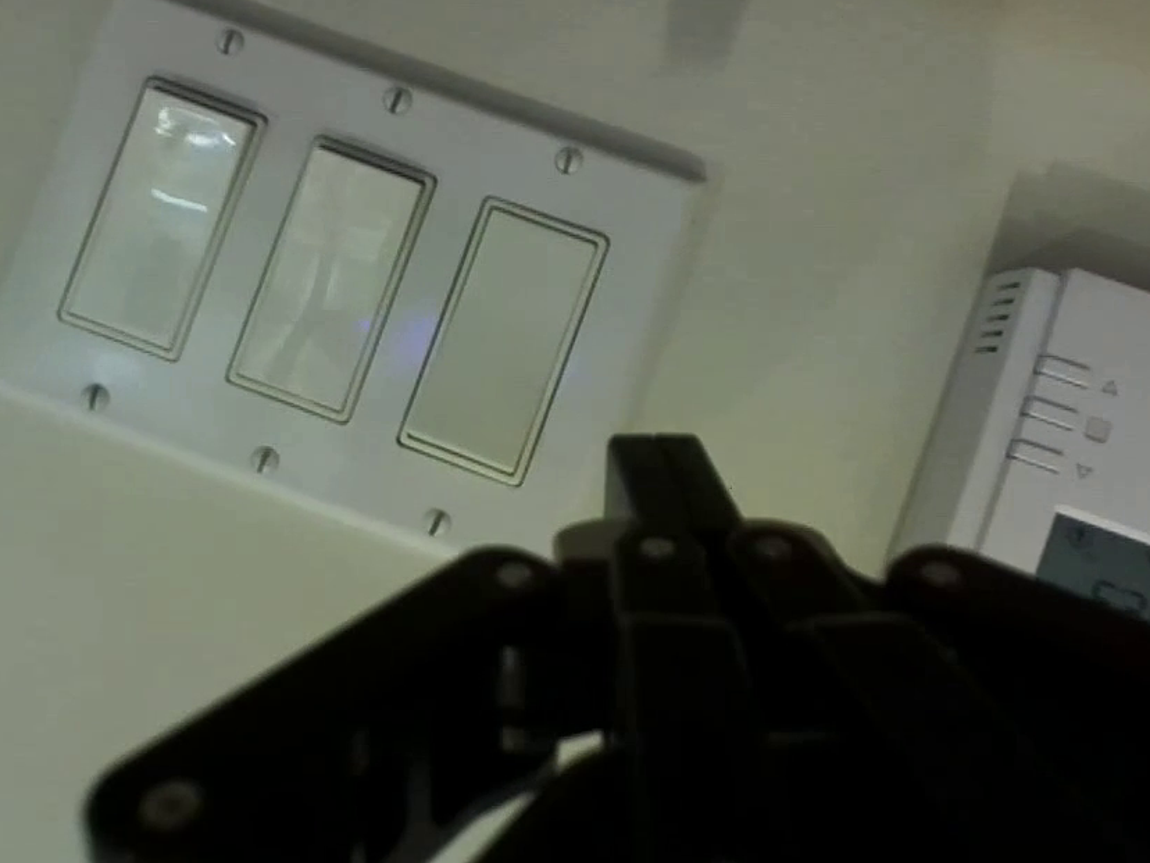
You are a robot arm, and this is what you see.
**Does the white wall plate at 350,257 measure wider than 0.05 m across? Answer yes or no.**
yes

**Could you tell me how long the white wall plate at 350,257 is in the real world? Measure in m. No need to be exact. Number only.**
0.16

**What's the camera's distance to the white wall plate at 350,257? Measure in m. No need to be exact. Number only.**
0.27

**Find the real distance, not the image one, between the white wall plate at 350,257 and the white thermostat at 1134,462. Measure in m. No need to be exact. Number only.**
0.20

